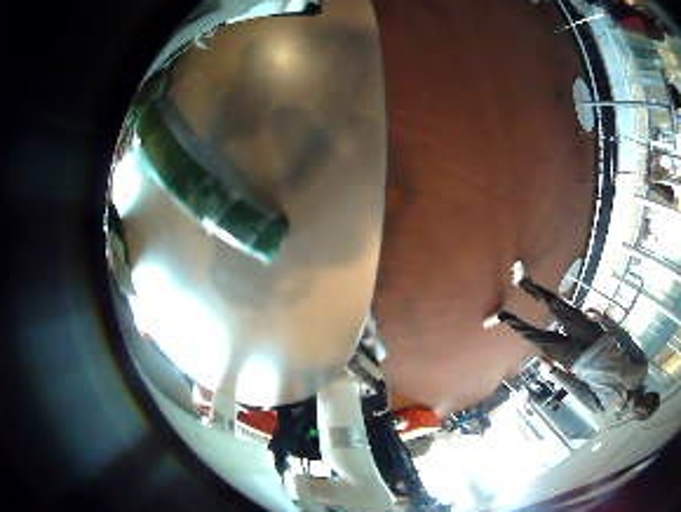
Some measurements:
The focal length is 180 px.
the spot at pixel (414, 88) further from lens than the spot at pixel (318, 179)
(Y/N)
Y

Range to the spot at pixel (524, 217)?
76 centimeters

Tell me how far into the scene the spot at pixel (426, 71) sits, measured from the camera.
50 centimeters

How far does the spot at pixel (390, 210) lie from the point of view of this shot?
85 centimeters

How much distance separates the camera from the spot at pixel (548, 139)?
45 centimeters

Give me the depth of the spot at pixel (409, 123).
64 centimeters

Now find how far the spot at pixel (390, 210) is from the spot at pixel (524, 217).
104 centimeters

